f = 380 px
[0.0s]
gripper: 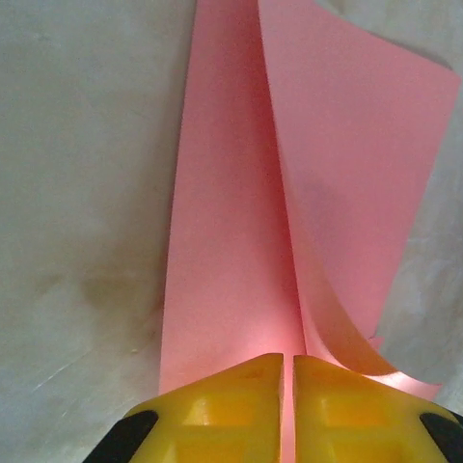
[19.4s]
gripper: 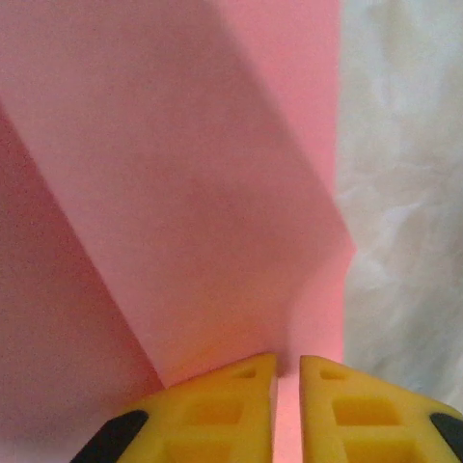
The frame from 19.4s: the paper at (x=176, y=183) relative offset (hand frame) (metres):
left: 0.020, up: 0.050 and back: 0.004
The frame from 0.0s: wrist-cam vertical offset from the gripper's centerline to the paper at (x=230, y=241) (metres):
up: 0.033
